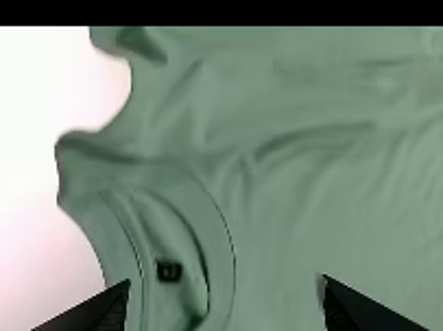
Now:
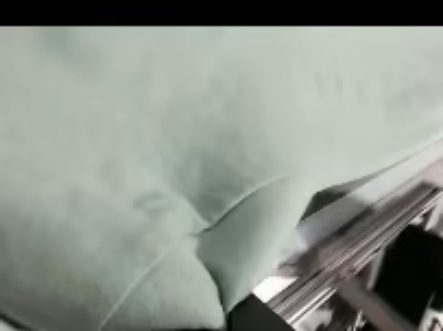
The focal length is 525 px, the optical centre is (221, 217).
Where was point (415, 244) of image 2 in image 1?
out of view
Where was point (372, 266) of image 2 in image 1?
out of view
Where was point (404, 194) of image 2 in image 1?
out of view
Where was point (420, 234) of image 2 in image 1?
out of view
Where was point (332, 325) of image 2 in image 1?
out of view
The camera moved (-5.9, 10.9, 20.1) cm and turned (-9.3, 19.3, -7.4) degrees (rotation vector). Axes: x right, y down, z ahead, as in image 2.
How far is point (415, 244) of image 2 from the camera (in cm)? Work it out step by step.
Match in image 1: out of view, so can't triangulate
Depth by eye: about 67.1 cm
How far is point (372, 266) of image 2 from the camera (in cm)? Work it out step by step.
Match in image 1: out of view, so can't triangulate
Depth by eye: about 65.1 cm
